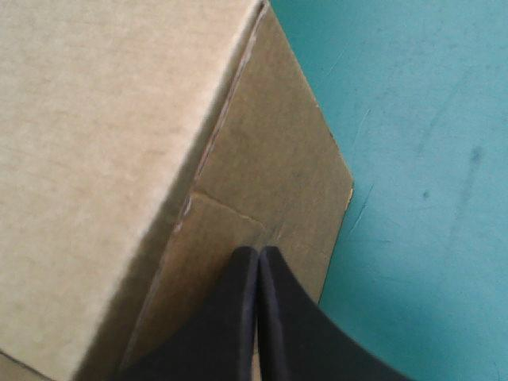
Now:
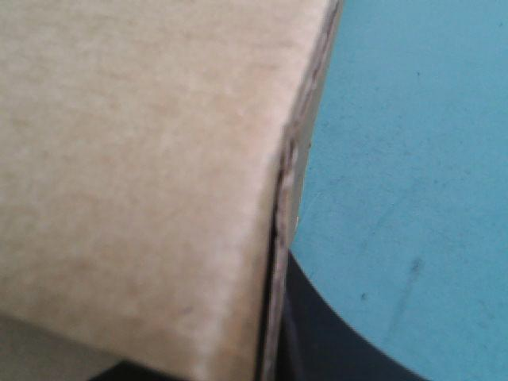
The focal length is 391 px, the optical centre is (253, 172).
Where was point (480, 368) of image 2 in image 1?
out of view
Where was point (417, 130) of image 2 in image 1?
[460, 19]
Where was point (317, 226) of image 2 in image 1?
[370, 141]
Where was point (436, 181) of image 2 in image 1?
[488, 66]
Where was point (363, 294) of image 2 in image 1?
[425, 193]
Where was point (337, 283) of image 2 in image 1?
[398, 188]
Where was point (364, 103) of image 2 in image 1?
[400, 8]
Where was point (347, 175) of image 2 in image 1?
[392, 85]
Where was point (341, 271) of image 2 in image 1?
[401, 177]
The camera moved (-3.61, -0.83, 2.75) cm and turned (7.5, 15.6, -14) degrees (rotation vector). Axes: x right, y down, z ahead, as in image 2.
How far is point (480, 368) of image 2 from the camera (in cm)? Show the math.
In image 1: out of view, so can't triangulate
Depth ≈ 21.1 cm
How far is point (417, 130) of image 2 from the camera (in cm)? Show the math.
In image 1: (460, 19)
Lens distortion: small
Without the rotation = (460, 19) rotated by (-7.5, -15.6, 14) degrees = (355, 122)
Disparity in x = 355 - 417 = -62 px
Pixels from centre = 355 - 253 = 102 px
Depth = (focal length · move right - pixels from centre · move ahead) / disparity = (391 · (-3.61) - 102 · 2.75) / (-62) = (-1411.51 - 280.5) / (-62) = -1692.01 / (-62) = 27.3 cm
